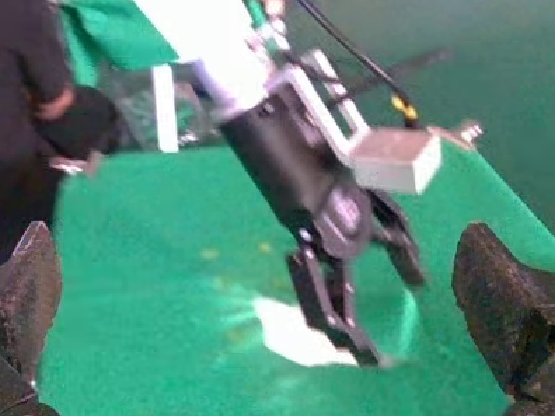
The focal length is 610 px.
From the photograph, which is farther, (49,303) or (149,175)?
(149,175)

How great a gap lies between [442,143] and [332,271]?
20.14 inches

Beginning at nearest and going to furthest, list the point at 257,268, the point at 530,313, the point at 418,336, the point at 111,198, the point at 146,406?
the point at 530,313 < the point at 146,406 < the point at 418,336 < the point at 257,268 < the point at 111,198

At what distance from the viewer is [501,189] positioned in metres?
0.832

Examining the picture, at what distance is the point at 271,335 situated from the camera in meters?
0.614

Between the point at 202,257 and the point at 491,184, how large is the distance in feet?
1.327

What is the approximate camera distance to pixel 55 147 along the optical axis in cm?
99.3

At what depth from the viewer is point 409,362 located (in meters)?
0.599

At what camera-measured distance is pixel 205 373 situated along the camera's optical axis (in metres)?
0.574

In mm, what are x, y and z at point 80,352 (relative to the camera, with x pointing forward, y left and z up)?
(584, 194, -142)

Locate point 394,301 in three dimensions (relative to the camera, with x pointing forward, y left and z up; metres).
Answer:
(0.661, -0.121, -0.099)

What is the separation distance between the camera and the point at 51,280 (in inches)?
5.31

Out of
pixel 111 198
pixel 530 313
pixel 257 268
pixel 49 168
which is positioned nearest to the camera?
pixel 530 313

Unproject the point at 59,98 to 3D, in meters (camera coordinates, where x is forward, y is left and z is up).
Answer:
(0.959, 0.354, 0.177)

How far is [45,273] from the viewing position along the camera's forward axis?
0.429 feet

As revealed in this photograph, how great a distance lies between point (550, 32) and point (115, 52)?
2291 mm

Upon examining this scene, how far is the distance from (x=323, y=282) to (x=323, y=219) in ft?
0.187

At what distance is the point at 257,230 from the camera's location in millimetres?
746

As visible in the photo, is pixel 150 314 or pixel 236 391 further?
pixel 150 314

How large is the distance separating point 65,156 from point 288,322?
56.2 centimetres

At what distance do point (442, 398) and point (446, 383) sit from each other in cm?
1.8

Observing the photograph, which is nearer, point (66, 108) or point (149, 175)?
point (149, 175)

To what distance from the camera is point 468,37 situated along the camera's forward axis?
2.981 meters
